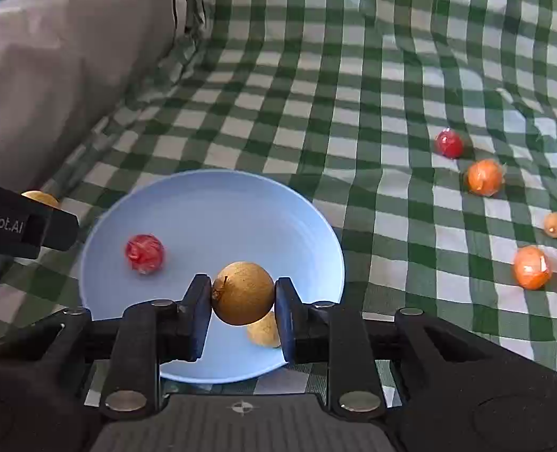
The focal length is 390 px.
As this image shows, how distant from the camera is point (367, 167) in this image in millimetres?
418

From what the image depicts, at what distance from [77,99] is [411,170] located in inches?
14.36

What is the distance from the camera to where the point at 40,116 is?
306mm

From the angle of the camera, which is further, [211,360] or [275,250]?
[275,250]

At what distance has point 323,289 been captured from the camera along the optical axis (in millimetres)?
292

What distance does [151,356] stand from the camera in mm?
73

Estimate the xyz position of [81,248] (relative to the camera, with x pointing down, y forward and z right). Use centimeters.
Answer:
(2.2, 30.7, -16.6)

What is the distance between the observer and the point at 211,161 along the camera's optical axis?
40.5 cm

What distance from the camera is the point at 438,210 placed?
1.250 ft

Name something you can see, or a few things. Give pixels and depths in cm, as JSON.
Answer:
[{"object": "loose fruits", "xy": [531, 267], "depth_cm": 30.4}, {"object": "green checked cloth", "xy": [354, 24], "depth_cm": 54.2}]

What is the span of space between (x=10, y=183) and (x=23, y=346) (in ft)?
0.938

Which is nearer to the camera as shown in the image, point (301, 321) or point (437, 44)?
point (301, 321)

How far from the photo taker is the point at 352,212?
371 millimetres

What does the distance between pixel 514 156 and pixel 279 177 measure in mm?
314

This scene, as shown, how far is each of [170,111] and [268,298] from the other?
39.2 centimetres

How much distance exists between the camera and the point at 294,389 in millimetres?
254

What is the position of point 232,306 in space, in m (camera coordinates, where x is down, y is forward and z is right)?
(0.027, 0.130, -0.015)

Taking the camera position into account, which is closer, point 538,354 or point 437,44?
point 538,354
